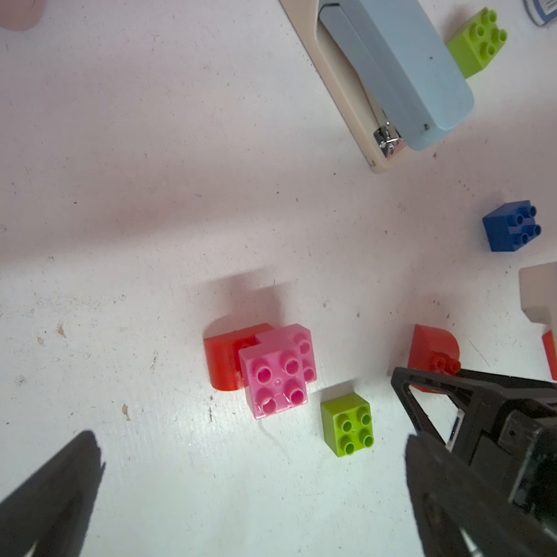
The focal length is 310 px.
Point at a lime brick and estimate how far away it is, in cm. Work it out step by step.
Location: (345, 411)
Endpoints: (323, 428), (371, 421)
Span in pixels = sqrt((371 - 323)**2 + (428 - 421)**2) = 49 px
Real span ~ 3.6 cm
Distance = focal length * real span / span in pixels = 310 * 3.6 / 49 = 22.8 cm
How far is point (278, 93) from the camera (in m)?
0.218
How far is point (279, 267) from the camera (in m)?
0.225
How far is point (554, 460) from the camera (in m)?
0.157
